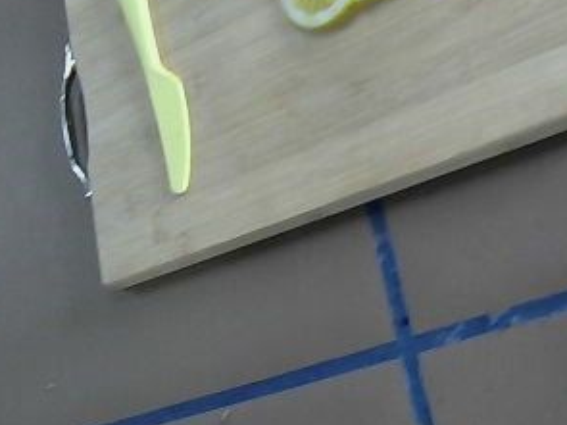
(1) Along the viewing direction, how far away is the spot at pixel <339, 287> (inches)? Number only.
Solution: 19.2
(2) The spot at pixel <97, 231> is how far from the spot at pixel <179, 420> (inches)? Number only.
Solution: 5.0
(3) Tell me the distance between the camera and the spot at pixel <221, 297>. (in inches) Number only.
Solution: 20.6
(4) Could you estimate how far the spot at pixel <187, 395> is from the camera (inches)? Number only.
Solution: 20.6
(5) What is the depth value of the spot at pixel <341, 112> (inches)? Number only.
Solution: 19.2
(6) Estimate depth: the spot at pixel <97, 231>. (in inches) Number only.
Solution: 22.0
